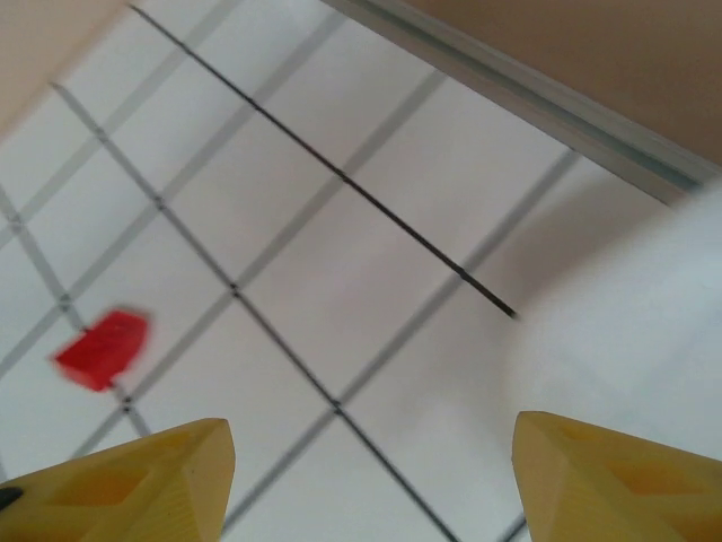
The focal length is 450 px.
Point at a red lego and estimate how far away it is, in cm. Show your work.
Position in the image: (108, 347)
Opposite edges: (91, 329), (124, 370)
Apparent size = √((124 − 91)² + (370 − 329)²) = 53 px
Physical size ≈ 3.3 cm
Distance = focal length × physical size ÷ apparent size = 450 × 3.3 ÷ 53 = 28.0 cm
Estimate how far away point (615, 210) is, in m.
0.23
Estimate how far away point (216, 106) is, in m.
0.34
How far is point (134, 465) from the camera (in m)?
0.07
